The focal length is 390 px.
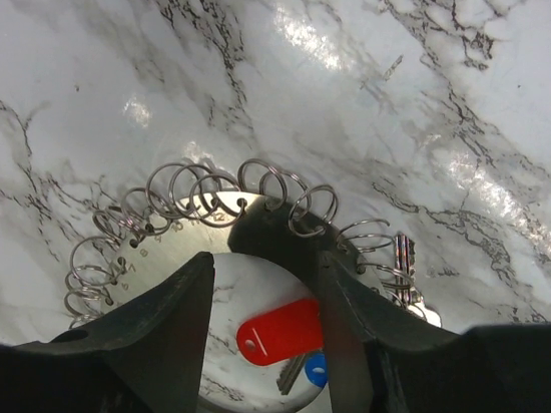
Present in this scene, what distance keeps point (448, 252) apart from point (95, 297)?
0.17 m

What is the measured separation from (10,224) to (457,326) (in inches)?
8.37

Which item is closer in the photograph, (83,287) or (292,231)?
(292,231)

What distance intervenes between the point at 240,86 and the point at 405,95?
0.206 ft

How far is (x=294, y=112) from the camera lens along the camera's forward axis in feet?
0.51

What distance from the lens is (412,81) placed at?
0.472ft

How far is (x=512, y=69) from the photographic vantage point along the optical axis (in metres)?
0.14

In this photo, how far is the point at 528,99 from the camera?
13.9 centimetres

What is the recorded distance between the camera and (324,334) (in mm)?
131

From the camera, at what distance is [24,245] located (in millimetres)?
193

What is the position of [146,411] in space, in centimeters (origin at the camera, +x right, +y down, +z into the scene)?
(-2.5, 3.9, 7.5)

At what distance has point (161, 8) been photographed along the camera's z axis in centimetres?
15.3

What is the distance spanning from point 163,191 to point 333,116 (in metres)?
0.08

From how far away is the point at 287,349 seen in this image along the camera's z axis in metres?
0.17

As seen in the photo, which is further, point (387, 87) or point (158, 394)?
point (387, 87)

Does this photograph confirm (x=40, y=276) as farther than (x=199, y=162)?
Yes

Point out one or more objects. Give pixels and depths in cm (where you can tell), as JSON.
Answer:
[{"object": "blue-headed key", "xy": [317, 369], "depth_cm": 18.1}, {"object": "red-headed key", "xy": [279, 332], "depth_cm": 17.4}, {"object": "keyring", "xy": [156, 257]}]

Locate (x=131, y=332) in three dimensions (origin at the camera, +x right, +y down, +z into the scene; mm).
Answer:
(-28, 25, 77)
